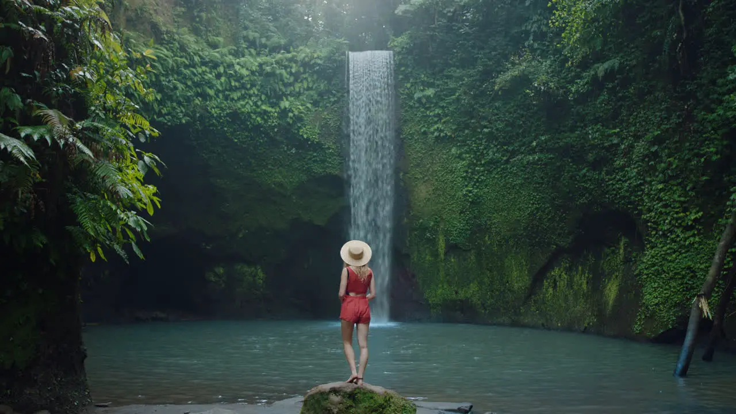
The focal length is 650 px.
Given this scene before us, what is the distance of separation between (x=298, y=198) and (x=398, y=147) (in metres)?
3.17

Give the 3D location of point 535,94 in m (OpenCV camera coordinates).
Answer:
(4.08, -2.76, 16.02)

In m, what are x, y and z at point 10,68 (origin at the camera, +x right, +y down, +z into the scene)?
(-2.98, -1.16, 5.46)

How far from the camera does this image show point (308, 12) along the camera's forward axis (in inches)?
830

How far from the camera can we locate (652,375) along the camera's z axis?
8594 millimetres

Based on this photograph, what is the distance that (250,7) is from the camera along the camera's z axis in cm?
1966

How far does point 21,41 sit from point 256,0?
15.4 meters

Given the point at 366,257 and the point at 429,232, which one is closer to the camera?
the point at 366,257

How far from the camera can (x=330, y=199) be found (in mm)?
18438

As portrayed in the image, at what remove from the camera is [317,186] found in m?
18.4

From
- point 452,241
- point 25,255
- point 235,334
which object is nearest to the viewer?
point 25,255

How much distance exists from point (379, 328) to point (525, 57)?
306 inches

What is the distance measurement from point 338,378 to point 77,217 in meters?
4.01

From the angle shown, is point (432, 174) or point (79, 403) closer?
point (79, 403)

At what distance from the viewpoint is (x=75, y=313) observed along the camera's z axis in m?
6.05

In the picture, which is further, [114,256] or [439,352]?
[114,256]

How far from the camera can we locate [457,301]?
16.8 metres

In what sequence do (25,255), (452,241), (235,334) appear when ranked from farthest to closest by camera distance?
1. (452,241)
2. (235,334)
3. (25,255)

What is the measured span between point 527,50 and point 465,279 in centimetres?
616

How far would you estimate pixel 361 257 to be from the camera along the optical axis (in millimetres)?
6102

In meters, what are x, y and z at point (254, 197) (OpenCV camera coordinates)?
(-3.16, -0.26, 18.22)

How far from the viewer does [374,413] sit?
16.9 feet

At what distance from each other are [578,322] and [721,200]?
4.10 meters
